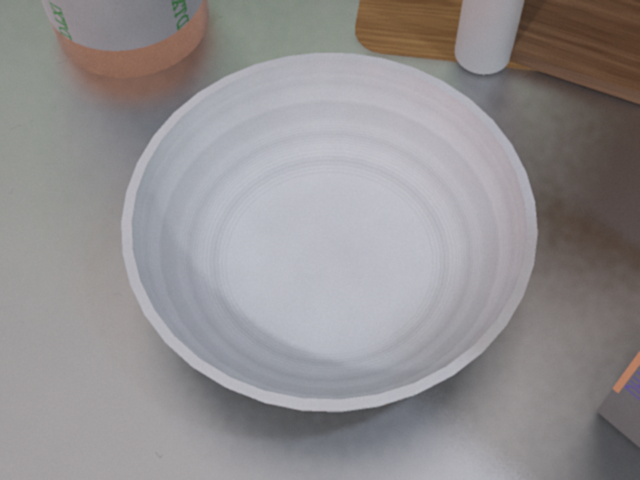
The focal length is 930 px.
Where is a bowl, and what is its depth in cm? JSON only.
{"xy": [329, 231], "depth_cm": 30.9}
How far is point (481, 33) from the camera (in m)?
0.327
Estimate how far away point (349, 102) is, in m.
0.316
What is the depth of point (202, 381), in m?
0.288
